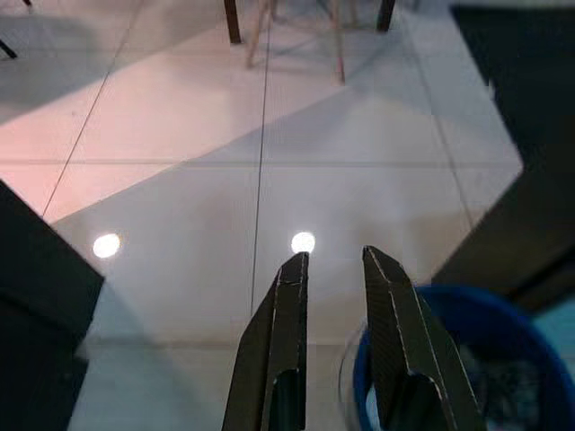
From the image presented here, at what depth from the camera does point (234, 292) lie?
2.663ft

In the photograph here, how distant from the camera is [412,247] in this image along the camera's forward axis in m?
0.87

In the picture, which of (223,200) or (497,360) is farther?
(223,200)

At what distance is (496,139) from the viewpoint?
42.32 inches

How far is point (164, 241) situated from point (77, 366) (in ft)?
1.01

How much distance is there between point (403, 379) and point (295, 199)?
0.88m

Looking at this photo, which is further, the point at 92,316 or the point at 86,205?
the point at 86,205

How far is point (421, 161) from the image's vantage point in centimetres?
101.9

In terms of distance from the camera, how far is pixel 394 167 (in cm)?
100.4

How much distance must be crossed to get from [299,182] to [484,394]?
62.4 centimetres

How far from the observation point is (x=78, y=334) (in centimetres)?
70.7

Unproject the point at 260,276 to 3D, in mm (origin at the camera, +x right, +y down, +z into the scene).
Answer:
(-73, 144, 833)

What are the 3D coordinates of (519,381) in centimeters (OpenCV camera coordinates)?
(31.1, 23.2, 49.8)

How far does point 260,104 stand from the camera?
3.715 feet

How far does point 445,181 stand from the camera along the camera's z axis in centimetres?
98.0

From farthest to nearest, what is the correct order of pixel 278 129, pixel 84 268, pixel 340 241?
pixel 278 129 > pixel 340 241 > pixel 84 268

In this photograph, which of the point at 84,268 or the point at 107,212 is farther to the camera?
the point at 107,212

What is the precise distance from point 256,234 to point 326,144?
349 millimetres

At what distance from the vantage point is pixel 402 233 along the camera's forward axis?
0.89 m

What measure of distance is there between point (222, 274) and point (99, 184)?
0.42 m

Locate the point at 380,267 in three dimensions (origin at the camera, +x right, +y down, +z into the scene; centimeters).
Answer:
(2.2, 1.4, 9.1)

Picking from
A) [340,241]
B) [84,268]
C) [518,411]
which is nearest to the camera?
[518,411]

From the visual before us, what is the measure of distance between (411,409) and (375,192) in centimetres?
91.1
